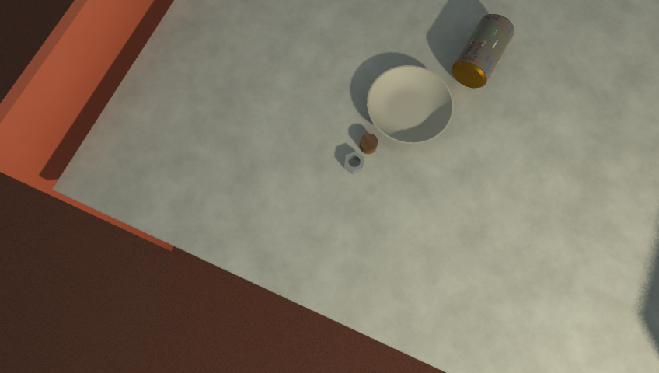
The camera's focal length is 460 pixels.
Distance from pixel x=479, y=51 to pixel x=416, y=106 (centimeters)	14.0 cm
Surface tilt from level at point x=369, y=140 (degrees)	0 deg
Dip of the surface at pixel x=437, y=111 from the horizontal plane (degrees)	29 deg
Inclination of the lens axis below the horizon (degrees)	73 deg
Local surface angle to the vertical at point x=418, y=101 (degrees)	90 deg
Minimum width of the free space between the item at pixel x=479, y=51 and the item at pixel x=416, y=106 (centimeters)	2.6 cm
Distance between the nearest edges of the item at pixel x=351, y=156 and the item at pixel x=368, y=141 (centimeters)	1.2 cm
